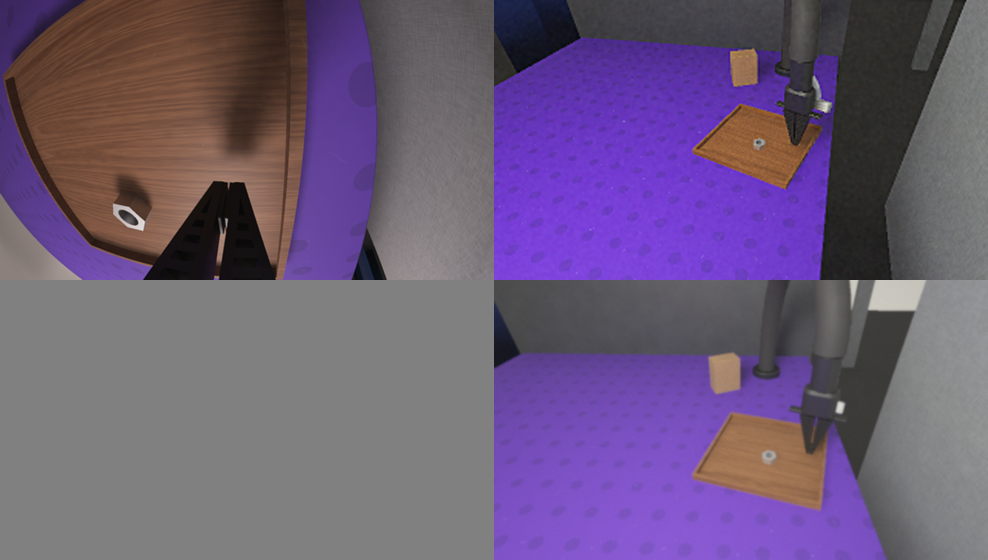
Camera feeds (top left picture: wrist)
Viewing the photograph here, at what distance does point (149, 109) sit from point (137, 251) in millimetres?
176

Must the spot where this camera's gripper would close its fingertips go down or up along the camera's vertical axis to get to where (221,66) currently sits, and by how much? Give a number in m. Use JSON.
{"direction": "up", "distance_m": 0.054}

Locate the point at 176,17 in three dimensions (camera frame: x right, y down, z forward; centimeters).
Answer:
(-2.9, -5.0, 6.5)

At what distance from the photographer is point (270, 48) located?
7.0 cm

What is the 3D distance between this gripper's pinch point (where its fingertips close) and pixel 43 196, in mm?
294

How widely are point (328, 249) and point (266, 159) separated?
0.380 ft

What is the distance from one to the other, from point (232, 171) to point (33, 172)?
26.8 centimetres

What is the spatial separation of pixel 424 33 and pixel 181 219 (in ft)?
1.81

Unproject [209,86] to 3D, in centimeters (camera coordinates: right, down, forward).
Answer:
(-1.6, -2.3, 7.9)

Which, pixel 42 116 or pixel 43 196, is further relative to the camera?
pixel 43 196

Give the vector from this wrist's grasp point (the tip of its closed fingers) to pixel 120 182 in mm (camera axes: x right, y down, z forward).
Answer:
(-80, 6, 25)

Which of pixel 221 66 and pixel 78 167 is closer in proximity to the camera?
pixel 221 66

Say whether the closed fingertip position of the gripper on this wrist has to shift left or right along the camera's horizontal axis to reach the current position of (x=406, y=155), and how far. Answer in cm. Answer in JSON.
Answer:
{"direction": "right", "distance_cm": 53.6}

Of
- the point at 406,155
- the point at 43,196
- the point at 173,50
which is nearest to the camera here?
the point at 173,50

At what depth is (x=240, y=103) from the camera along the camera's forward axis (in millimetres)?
82

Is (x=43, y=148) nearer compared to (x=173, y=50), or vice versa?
(x=173, y=50)

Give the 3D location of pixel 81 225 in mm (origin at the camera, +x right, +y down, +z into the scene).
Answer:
(-201, 103, 155)

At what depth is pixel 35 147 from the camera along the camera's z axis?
0.347 feet

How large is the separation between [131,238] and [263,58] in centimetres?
19.2

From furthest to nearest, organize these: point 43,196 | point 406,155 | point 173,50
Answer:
1. point 406,155
2. point 43,196
3. point 173,50

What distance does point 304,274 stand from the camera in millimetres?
169

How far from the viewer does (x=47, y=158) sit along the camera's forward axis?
111 mm

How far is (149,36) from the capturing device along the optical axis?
6.9 centimetres

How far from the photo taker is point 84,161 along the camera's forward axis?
10.6cm

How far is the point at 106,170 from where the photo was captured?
4.23 inches

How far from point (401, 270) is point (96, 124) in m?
1.04

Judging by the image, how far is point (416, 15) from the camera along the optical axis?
253 mm
